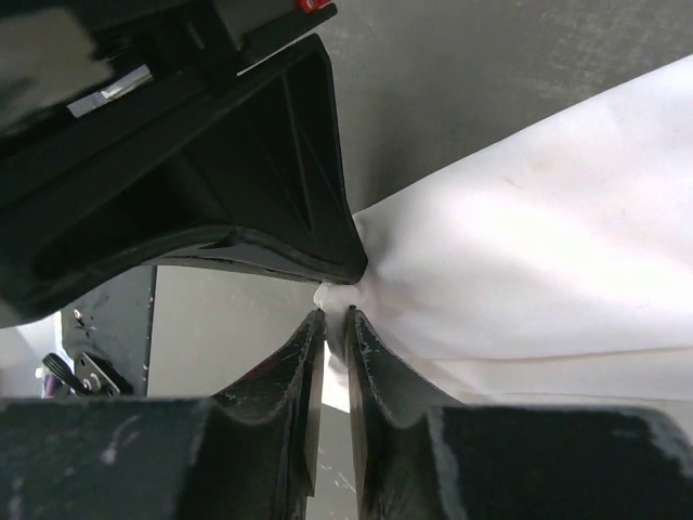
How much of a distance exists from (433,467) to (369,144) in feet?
0.43

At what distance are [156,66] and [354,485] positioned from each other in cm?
18.3

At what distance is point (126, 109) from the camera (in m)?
0.06

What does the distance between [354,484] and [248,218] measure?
0.482ft

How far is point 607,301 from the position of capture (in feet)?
0.37

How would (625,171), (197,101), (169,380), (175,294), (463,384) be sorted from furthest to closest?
(169,380), (175,294), (463,384), (625,171), (197,101)

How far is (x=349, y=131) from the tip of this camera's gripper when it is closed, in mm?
69

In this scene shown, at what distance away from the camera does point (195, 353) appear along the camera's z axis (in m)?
0.25

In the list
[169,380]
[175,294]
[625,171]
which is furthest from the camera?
[169,380]

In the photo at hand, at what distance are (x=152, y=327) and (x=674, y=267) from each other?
27.0 centimetres

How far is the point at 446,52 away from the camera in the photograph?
13.0cm

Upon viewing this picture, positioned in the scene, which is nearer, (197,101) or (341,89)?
(197,101)

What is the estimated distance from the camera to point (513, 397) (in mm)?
139

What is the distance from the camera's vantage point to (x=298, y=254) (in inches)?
4.54

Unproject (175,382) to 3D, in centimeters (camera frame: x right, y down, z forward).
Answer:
(-10.8, 7.6, 26.8)

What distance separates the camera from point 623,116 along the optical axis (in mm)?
105

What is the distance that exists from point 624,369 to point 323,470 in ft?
0.46

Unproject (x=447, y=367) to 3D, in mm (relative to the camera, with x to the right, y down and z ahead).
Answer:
(36, 37, 150)

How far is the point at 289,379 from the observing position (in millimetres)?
87

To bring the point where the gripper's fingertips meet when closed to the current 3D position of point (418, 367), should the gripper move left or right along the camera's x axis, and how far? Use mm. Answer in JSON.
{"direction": "right", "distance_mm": 30}

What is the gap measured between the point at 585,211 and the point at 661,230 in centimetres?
1.8

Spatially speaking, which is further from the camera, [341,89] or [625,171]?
[341,89]

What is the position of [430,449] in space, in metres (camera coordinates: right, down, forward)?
(0.007, 0.016, 0.037)

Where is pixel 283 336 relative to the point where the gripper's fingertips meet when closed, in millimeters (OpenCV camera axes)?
(-26, 14, 51)

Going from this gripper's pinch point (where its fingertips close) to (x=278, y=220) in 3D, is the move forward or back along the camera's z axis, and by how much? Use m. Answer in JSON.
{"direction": "back", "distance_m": 0.038}

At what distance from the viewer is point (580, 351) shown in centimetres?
12.2
